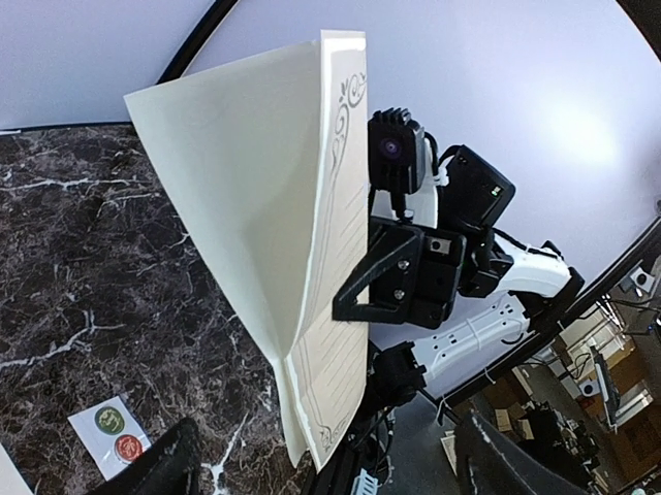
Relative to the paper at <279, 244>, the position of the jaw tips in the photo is lower.
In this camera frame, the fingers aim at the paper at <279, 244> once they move up.
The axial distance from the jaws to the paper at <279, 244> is 57 millimetres.
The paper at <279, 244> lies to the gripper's left.
